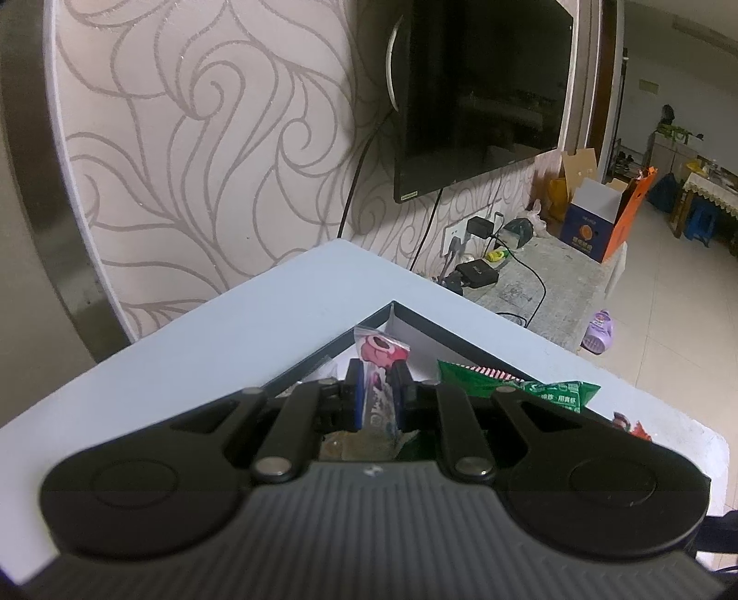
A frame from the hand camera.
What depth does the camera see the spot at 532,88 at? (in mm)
Roughly 733 millimeters

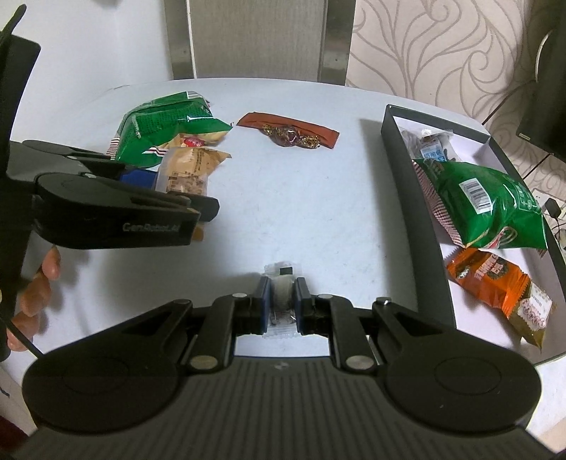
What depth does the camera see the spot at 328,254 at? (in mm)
Roughly 197 millimeters

